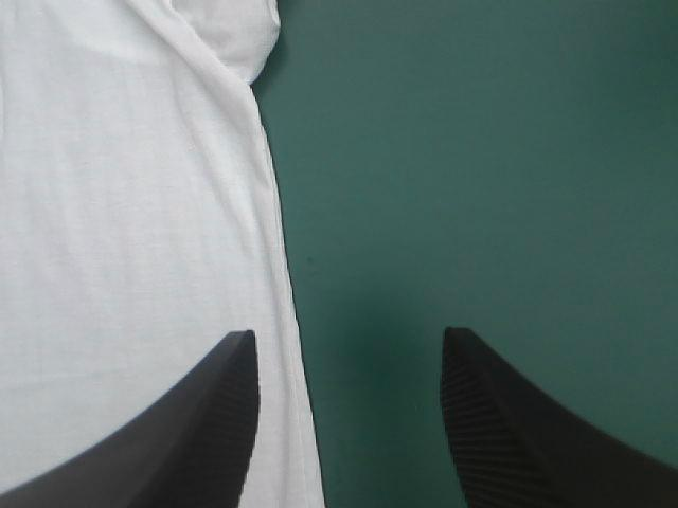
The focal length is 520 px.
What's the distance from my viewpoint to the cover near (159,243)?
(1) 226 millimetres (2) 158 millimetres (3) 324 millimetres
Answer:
3
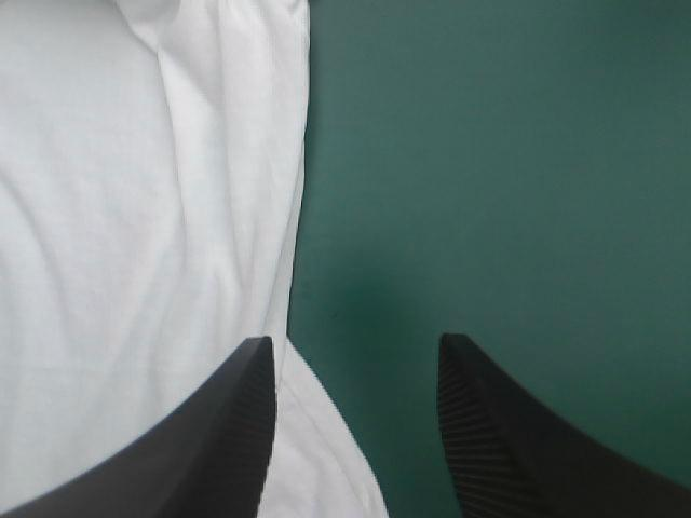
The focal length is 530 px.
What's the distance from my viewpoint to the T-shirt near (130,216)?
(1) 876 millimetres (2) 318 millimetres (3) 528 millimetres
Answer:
2
